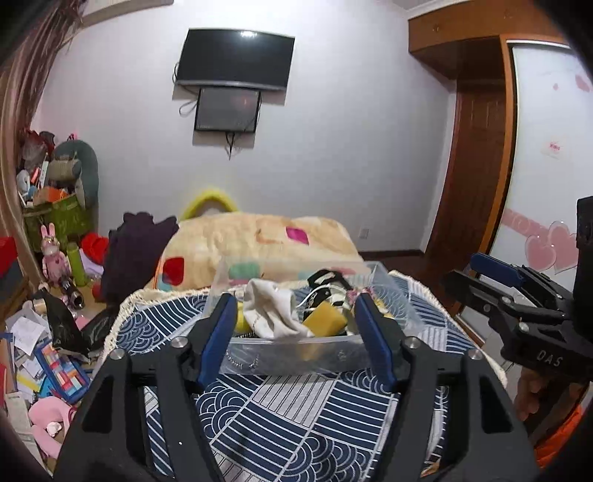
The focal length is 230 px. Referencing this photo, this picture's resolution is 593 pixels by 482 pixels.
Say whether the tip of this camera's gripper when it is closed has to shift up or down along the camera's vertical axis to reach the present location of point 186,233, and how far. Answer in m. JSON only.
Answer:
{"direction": "up", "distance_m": 0.056}

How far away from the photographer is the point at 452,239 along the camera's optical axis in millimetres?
1861

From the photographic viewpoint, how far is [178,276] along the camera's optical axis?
586 mm

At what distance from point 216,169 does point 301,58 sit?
991 mm

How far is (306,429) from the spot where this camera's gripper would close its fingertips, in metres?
0.166

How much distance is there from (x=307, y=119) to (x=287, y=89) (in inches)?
10.43

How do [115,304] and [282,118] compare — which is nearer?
[115,304]

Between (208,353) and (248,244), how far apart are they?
665 mm

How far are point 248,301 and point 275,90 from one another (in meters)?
1.490

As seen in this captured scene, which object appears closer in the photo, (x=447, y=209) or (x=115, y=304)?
(x=115, y=304)

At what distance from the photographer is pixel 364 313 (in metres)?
0.109

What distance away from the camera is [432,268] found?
81.55 inches

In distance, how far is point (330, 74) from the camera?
1.325m

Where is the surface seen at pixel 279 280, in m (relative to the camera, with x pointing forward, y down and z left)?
(0.363, 0.066, 0.029)

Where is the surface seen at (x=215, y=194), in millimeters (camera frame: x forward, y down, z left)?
(1452, -304, 549)

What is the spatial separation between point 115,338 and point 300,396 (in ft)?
0.908

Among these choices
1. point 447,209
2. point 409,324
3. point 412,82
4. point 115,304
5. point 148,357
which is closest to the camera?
point 148,357

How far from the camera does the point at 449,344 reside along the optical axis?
0.880 feet

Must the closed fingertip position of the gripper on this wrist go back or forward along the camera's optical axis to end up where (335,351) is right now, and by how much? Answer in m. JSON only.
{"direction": "forward", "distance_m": 0.094}

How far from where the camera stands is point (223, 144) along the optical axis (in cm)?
135.3

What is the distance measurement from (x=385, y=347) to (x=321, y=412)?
182 millimetres

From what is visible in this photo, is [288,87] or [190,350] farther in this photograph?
[288,87]

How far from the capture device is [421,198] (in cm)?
202.7

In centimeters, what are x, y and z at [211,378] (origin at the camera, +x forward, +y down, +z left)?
(7.3, 5.5, 3.4)

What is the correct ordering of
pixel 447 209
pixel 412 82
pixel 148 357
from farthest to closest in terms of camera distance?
pixel 447 209 → pixel 412 82 → pixel 148 357

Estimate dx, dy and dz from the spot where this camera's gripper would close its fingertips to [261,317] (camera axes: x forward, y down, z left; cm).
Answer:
(10.3, 4.9, 3.9)

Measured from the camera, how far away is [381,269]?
0.353m
